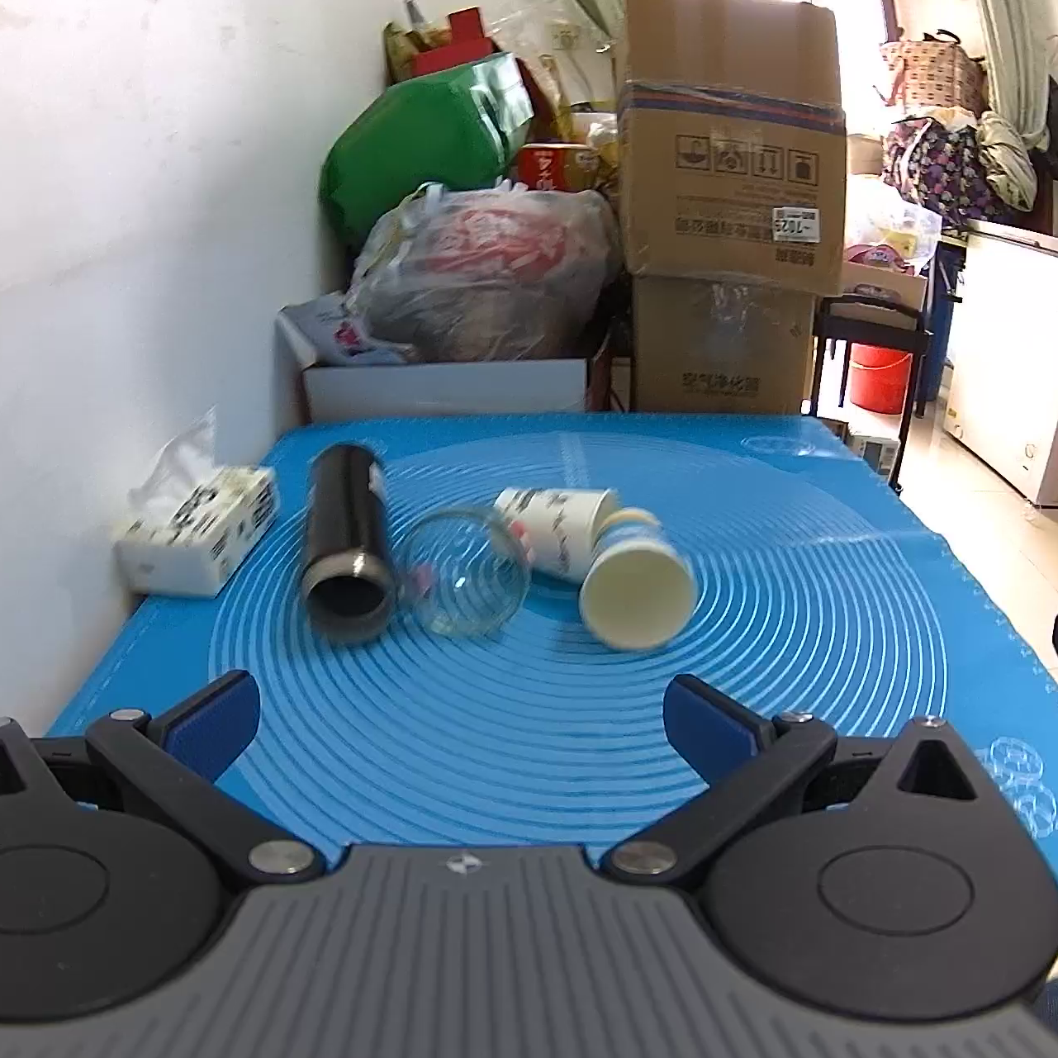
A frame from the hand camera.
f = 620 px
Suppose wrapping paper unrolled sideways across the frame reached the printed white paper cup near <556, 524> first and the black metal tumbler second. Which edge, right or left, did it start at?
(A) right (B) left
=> A
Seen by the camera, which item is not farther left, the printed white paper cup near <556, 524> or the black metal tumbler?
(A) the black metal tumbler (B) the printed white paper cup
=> B
